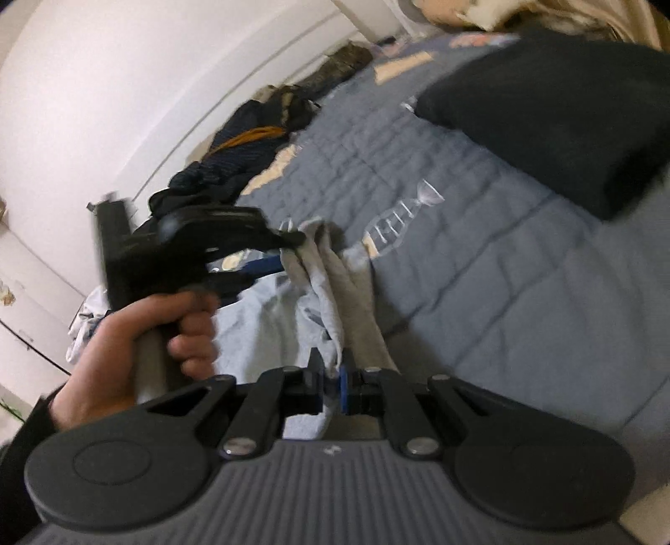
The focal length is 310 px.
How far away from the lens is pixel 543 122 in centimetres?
19.0

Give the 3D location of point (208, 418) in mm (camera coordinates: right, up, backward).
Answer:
(-30, -33, -67)

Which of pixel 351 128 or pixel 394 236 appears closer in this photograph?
pixel 394 236

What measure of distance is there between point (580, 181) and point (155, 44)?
205.4cm

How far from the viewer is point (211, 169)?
2.977 ft

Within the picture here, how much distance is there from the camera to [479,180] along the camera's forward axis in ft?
0.919

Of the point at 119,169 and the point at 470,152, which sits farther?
the point at 119,169

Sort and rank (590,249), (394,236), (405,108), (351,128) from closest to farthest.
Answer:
(590,249), (394,236), (405,108), (351,128)

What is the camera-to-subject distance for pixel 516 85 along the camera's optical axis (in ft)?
0.716

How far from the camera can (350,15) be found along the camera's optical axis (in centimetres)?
130.9

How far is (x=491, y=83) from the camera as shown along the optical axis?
248mm

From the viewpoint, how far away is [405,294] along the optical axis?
0.262 meters

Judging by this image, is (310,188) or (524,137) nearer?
(524,137)

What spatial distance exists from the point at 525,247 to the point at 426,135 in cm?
26.9

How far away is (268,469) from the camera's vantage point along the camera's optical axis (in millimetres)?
50

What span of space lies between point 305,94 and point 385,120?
79.2 centimetres

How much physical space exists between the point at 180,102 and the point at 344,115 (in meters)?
1.273

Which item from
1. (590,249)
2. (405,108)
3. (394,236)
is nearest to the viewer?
(590,249)

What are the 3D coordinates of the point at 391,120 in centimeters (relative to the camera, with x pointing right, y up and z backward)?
(11.1, 29.5, -51.0)

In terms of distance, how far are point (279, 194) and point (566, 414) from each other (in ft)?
2.085

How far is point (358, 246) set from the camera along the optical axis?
1.138 ft

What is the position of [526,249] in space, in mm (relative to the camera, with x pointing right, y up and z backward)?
(147, 24, -201)

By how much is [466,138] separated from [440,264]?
0.208m
